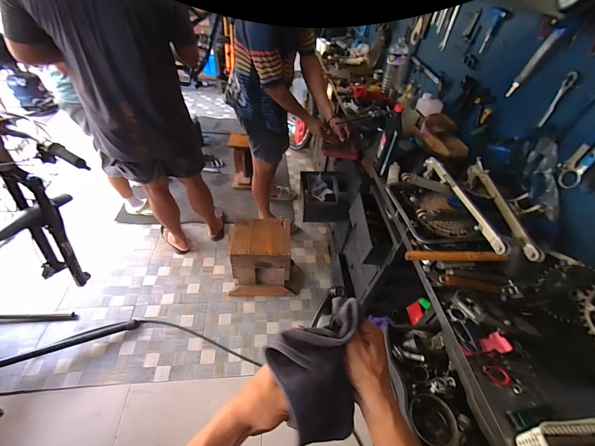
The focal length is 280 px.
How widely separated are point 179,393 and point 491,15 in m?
2.02

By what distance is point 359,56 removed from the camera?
2.17 metres

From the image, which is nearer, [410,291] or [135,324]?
[410,291]

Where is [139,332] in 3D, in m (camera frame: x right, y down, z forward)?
(-0.822, 0.572, 1.474)

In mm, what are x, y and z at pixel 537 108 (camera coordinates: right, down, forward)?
(767, -366, 904)

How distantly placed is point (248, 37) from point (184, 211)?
134.7cm

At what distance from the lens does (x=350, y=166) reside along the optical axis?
4.739 feet

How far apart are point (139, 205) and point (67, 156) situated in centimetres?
140.4

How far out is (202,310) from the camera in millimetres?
1592

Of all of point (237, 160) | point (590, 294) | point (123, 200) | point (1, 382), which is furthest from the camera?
point (237, 160)

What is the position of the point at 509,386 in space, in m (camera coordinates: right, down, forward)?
(0.470, 0.363, 0.627)

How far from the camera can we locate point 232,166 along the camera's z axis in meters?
2.46

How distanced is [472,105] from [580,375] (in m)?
0.98

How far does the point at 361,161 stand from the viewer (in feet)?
4.49

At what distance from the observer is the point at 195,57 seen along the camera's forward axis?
119.5 centimetres

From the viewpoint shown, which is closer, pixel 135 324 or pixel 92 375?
pixel 92 375

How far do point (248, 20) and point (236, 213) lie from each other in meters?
1.34

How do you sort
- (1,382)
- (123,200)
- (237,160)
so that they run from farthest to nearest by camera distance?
1. (237,160)
2. (123,200)
3. (1,382)

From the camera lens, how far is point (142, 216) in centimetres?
204.9

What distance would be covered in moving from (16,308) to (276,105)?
5.705 feet

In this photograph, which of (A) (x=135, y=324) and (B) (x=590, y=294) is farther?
(A) (x=135, y=324)

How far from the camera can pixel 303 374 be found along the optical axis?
1.132 feet

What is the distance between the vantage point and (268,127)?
1.39 m
